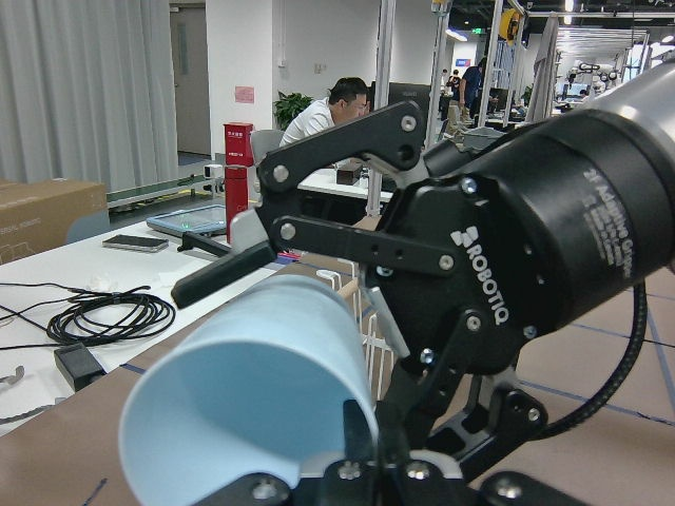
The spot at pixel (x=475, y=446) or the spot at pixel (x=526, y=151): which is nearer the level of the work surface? spot at pixel (x=475, y=446)
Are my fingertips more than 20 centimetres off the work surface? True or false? true
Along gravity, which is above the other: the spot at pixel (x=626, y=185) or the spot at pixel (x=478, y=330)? spot at pixel (x=626, y=185)
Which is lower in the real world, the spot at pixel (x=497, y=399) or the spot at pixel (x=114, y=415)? spot at pixel (x=114, y=415)
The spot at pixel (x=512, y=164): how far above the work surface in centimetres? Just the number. 37.7
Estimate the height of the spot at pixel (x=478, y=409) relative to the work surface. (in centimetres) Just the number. 27.6
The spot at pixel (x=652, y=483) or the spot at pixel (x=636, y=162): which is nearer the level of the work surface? spot at pixel (x=652, y=483)
